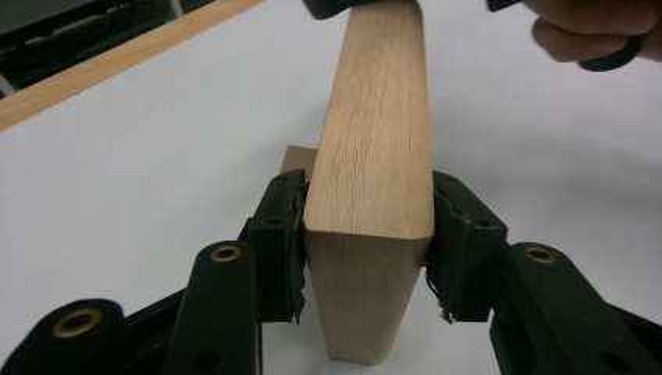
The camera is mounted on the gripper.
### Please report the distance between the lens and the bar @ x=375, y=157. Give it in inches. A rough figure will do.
3 inches from the camera.

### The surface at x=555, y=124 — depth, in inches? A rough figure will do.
Its depth is about 10 inches.

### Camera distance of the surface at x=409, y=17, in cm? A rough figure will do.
The surface at x=409, y=17 sits about 14 centimetres away.

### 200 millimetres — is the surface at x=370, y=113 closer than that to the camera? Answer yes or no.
yes

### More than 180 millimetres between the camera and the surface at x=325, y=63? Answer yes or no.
yes

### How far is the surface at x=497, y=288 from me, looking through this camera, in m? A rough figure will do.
The camera is 0.07 metres from the surface at x=497, y=288.

